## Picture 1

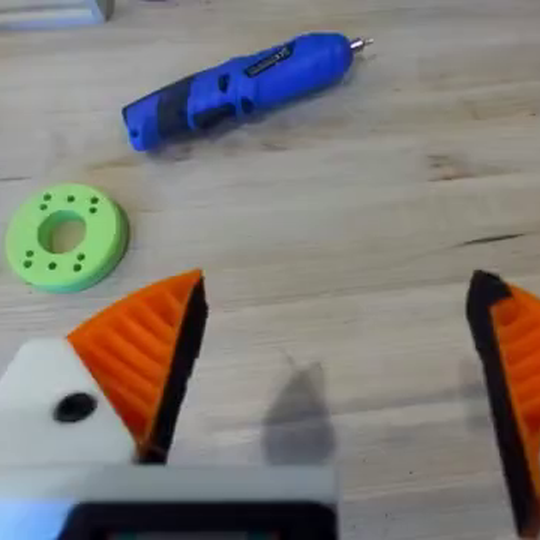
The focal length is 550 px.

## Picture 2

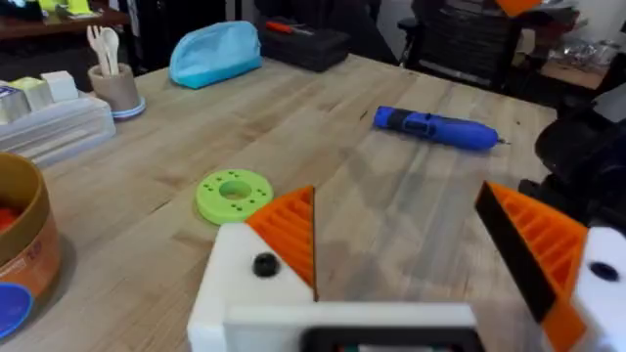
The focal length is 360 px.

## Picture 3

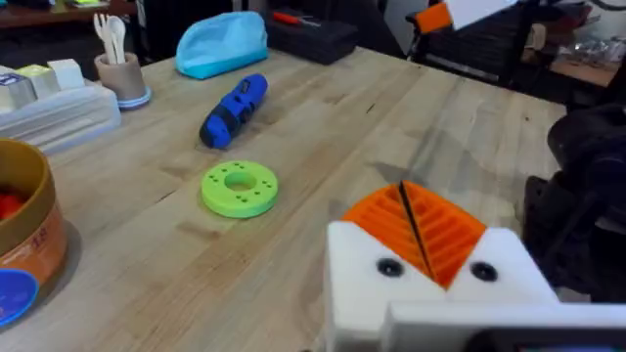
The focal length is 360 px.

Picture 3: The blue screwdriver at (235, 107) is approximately 5.1 centimetres in width.
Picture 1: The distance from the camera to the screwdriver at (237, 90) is 45.3 centimetres.
